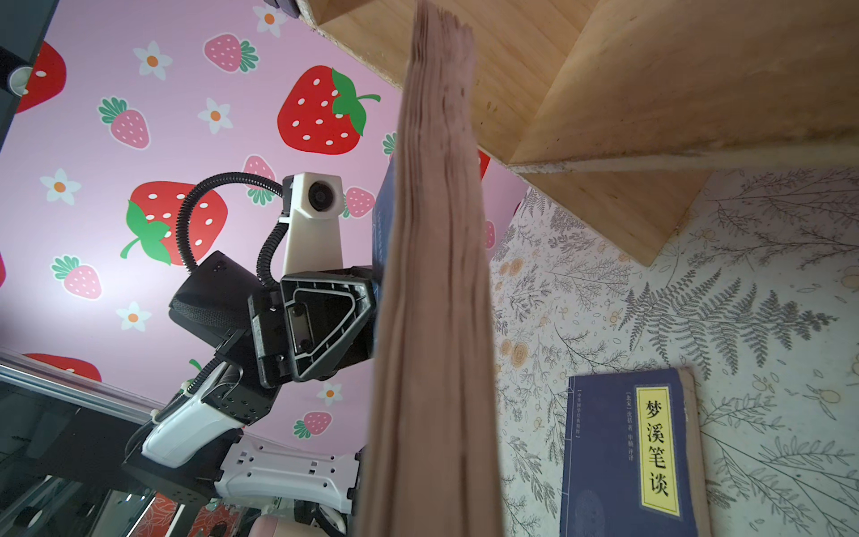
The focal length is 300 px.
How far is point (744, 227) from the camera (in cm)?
28.8
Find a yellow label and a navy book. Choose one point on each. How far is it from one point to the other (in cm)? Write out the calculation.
Yellow label: at (660, 498), depth ≈ 24.5 cm
Navy book: at (633, 461), depth ≈ 27.4 cm
Offset across the image ≈ 1.0 cm
Depth offset = 27.4 − 24.5 = 2.9 cm
Total distance = √(offset across the image² + depth offset²) = √(1.0² + 2.9²) = 3.1 cm
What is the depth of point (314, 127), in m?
0.658
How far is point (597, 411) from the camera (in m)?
0.326
